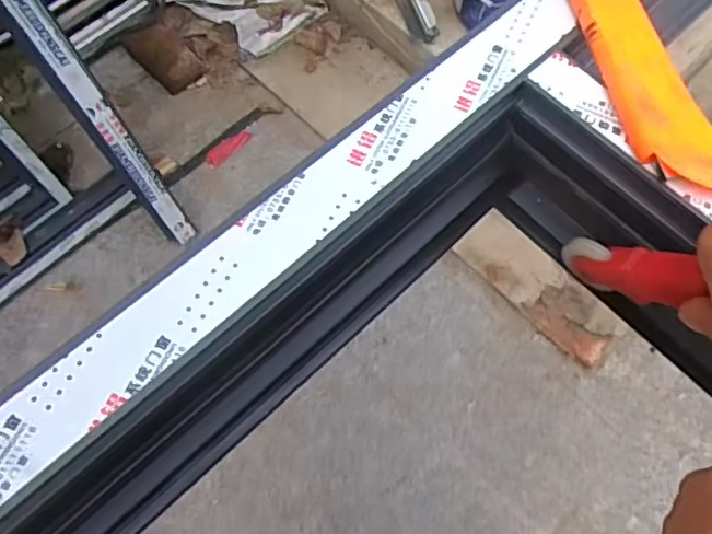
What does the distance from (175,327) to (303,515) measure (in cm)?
115.8

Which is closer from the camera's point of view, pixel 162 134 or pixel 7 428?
pixel 7 428

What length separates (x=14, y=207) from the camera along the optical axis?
1.449 m

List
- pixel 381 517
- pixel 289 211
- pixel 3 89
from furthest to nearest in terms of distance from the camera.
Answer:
pixel 3 89 > pixel 381 517 > pixel 289 211

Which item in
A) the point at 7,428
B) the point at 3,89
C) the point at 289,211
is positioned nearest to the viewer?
the point at 7,428

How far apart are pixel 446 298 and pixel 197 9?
108.3 centimetres

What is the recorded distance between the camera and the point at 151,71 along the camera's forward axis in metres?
1.696

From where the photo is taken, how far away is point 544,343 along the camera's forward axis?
1462 millimetres

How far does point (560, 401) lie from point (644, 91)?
122.7cm

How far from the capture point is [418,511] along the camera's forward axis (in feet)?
4.331

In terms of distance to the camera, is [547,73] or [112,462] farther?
[547,73]

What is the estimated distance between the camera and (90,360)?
0.251 meters

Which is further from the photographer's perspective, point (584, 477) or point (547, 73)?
point (584, 477)

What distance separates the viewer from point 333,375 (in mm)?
1395

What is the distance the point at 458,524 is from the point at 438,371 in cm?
31.3

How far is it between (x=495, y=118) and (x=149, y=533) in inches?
47.96

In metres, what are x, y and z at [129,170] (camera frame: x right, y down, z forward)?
(-0.468, -0.201, 1.298)

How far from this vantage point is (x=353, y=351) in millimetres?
1407

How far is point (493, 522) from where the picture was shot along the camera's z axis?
4.299ft

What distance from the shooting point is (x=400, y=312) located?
143.2cm

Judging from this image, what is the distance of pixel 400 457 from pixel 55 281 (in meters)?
0.866

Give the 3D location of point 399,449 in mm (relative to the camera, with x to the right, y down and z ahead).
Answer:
(94, 389, 1361)

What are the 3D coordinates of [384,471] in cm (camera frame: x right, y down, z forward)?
(6.0, 43.2, 134.9)
